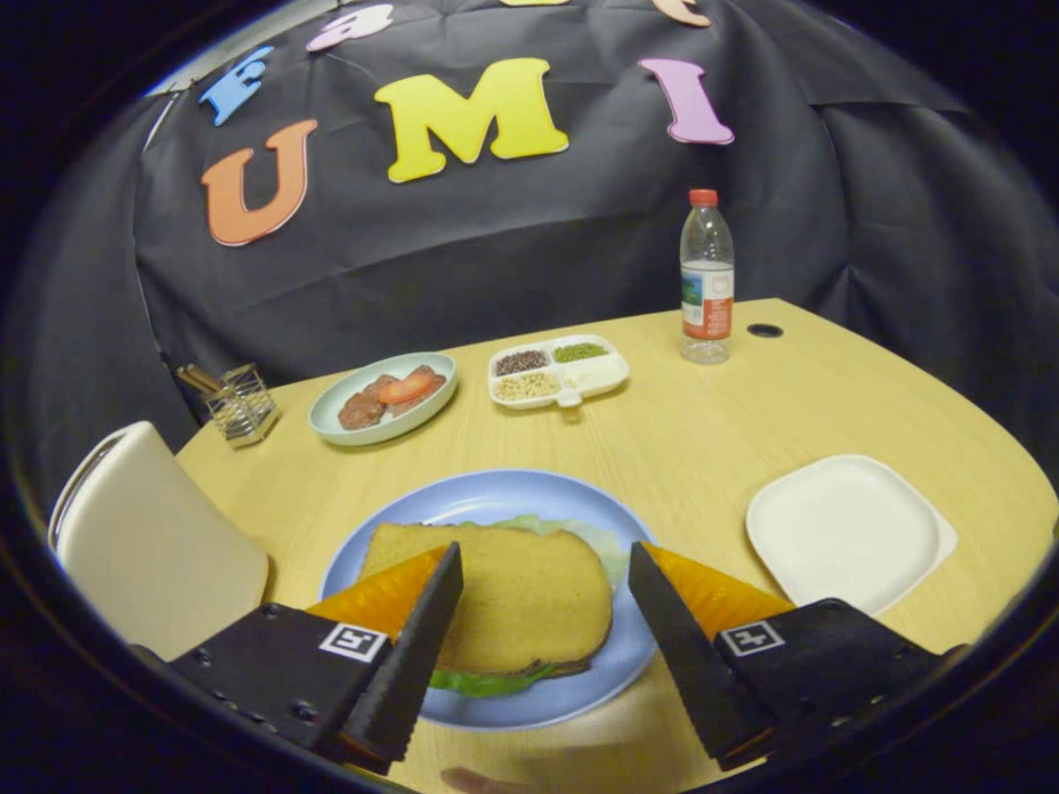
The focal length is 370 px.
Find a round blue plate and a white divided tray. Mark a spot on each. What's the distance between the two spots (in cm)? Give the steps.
Round blue plate: pixel (453, 509), depth ≈ 24.5 cm
White divided tray: pixel (601, 374), depth ≈ 41.4 cm
Offset across the image ≈ 17.3 cm
Depth offset = 41.4 − 24.5 = 16.9 cm
Total distance = √(offset across the image² + depth offset²) = √(17.3² + 16.9²) = 24.2 cm
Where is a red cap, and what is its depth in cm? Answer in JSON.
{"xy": [704, 200], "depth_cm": 32.2}
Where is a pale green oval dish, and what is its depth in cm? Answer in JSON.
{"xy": [328, 412], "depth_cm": 42.0}
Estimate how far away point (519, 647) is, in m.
0.118
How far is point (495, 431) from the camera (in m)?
0.365
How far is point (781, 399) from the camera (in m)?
0.332
